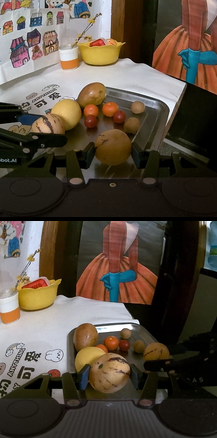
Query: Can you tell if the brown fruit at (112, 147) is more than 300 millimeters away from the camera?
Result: no
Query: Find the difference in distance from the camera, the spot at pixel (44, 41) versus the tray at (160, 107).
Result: 131 millimeters
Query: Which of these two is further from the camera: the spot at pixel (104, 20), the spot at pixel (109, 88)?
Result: the spot at pixel (104, 20)
